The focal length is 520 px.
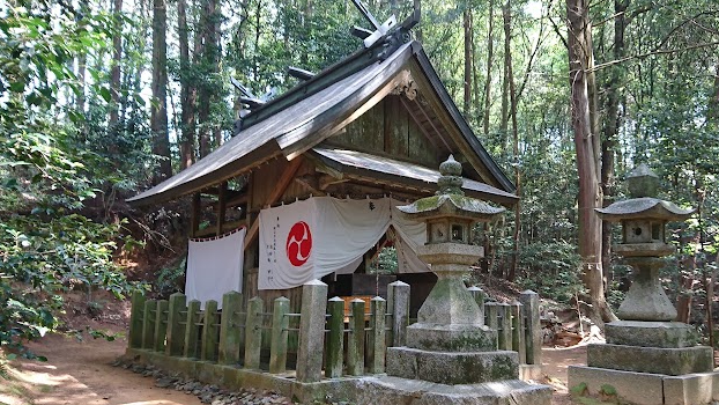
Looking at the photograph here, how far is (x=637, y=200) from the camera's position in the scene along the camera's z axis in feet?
19.5

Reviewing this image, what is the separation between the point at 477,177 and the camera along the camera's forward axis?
9.86 m

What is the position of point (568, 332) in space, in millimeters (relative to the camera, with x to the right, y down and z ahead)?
(5242, 3264, 12707)

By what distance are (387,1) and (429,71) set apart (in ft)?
52.5

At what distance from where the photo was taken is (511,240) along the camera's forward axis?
19012 millimetres

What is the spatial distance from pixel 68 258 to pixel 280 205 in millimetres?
4813

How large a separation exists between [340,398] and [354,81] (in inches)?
212

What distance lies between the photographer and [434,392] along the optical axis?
141 inches

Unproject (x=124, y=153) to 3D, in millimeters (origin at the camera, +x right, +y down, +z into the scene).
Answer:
(-6926, -1443, 15632)

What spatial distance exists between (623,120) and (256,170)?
54.6ft

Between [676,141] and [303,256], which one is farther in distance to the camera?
[676,141]

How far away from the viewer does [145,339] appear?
913 centimetres

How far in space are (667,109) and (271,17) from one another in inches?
646

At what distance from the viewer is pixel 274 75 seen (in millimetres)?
18121

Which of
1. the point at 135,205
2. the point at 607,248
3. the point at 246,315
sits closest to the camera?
the point at 246,315

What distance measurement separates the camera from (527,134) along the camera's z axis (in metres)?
23.9

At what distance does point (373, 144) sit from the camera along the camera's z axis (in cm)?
867

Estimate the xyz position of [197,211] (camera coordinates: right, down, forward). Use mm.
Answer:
(-3376, 185, 10952)

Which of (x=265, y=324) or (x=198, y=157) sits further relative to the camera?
(x=198, y=157)

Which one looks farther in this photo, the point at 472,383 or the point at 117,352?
the point at 117,352

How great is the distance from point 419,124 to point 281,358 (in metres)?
5.08

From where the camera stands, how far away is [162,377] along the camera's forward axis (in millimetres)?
7938

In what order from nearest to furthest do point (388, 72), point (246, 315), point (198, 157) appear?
point (246, 315), point (388, 72), point (198, 157)
